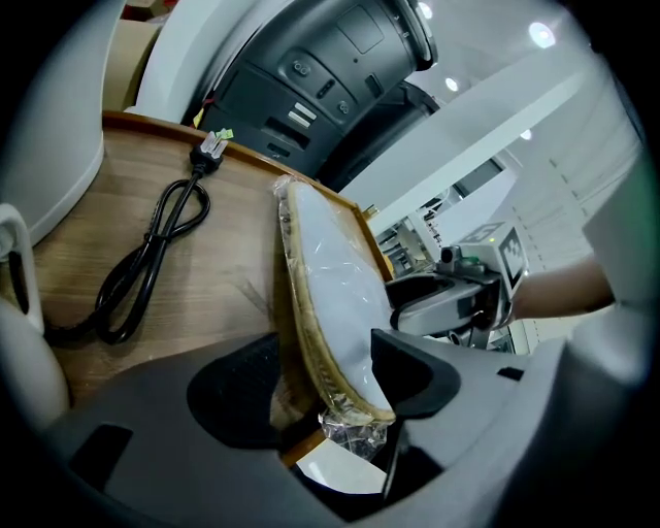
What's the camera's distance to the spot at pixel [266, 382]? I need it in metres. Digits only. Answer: 0.067
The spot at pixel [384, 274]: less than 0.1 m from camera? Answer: Nope
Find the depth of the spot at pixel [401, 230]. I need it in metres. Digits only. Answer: 0.927
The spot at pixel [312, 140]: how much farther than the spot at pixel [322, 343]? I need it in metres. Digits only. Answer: 0.480
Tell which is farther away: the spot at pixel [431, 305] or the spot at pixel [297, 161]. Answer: spot at pixel [297, 161]
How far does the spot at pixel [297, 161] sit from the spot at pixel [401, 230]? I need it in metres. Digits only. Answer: 0.724
